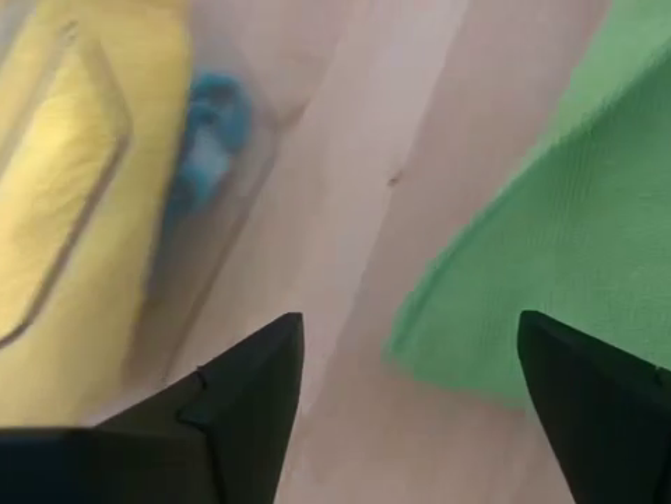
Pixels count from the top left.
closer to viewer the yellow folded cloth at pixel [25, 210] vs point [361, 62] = yellow folded cloth at pixel [25, 210]
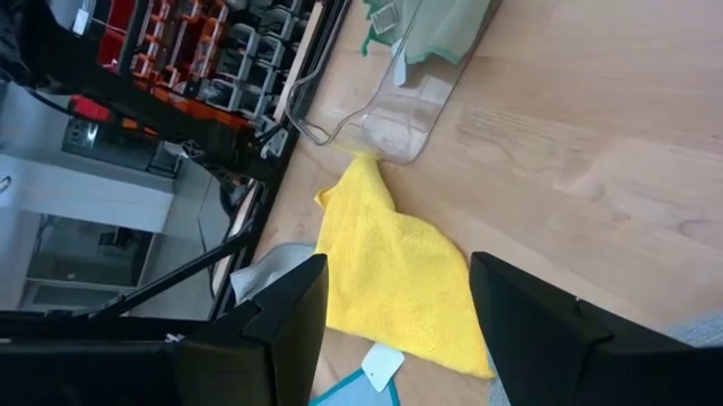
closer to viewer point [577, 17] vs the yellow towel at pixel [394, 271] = point [577, 17]
